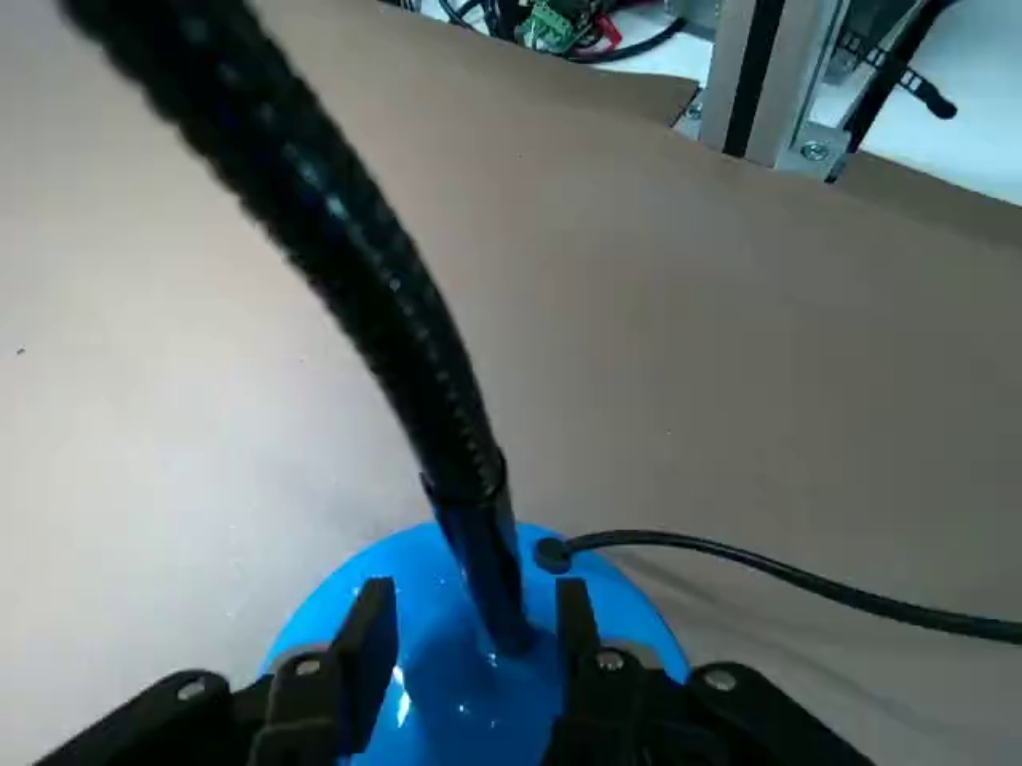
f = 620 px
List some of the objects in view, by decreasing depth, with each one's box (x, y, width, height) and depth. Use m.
green circuit connector: [517, 0, 67, 54], 0.359 m
blue desk lamp: [62, 0, 626, 766], 0.172 m

